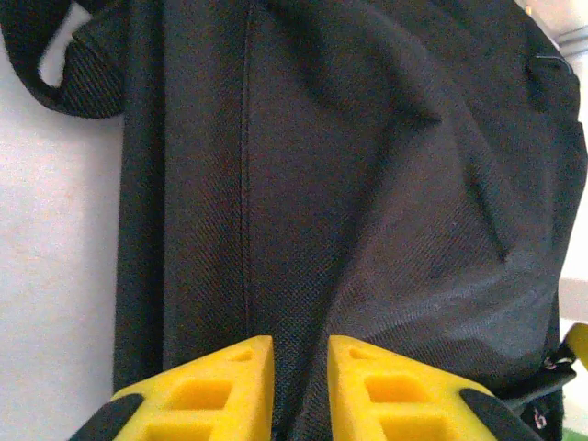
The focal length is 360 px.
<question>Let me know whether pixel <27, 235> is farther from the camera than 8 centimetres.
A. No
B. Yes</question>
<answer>B. Yes</answer>
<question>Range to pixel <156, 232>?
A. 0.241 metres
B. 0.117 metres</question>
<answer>B. 0.117 metres</answer>
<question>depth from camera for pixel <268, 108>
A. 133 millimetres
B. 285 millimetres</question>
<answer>A. 133 millimetres</answer>
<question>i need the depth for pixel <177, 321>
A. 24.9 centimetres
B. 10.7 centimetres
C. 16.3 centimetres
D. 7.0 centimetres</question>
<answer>B. 10.7 centimetres</answer>
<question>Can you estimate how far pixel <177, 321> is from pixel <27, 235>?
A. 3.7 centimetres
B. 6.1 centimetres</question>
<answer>B. 6.1 centimetres</answer>
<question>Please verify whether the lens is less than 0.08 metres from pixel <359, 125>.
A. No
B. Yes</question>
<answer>A. No</answer>
